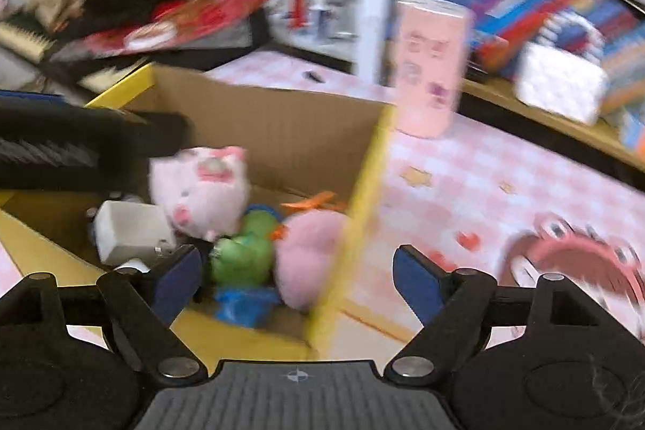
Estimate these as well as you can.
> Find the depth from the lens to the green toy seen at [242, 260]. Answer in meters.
0.272 meters
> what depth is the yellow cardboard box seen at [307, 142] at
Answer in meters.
0.342 meters
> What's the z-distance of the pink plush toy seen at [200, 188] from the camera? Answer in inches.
10.8 inches
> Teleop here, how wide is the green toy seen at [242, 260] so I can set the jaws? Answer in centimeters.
4.2 centimeters
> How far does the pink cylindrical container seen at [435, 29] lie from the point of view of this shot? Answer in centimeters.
40.4 centimeters
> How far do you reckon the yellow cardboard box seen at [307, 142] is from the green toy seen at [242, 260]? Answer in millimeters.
120 millimeters
